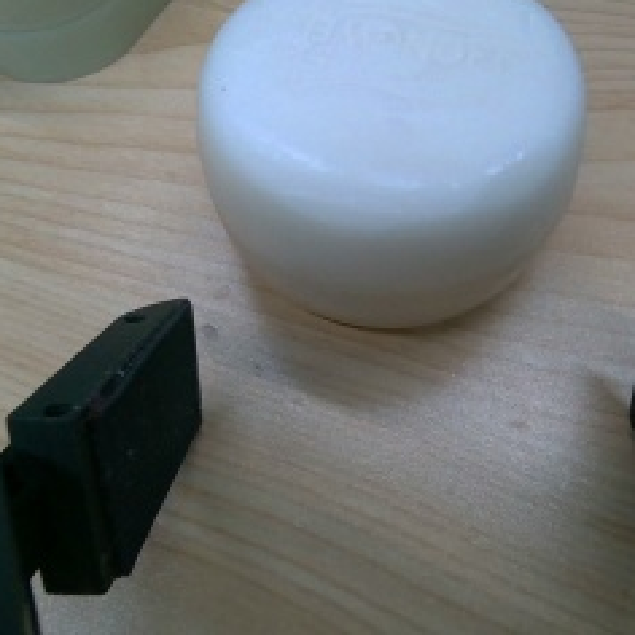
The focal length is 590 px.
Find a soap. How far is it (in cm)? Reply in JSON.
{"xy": [391, 138], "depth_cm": 8.4}
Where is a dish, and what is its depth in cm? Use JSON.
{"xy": [1, 22], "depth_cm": 13.1}
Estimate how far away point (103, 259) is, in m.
0.120
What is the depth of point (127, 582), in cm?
9.2
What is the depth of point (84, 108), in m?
0.140
